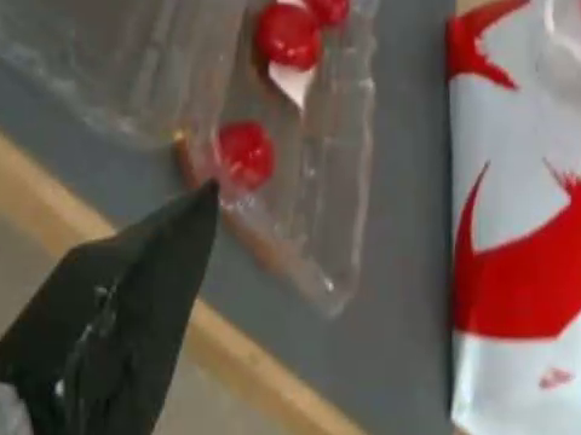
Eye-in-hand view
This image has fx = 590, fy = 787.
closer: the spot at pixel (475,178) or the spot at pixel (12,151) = The spot at pixel (12,151).
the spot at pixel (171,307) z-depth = 112 millimetres.
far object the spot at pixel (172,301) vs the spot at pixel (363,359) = The spot at pixel (363,359).
